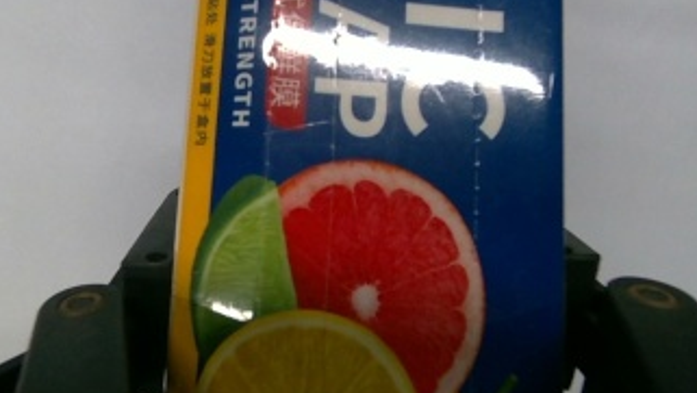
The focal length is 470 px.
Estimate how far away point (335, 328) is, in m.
0.066
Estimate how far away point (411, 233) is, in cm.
6.9
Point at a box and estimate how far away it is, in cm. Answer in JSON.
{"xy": [368, 305], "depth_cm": 6.7}
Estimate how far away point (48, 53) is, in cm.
14.3
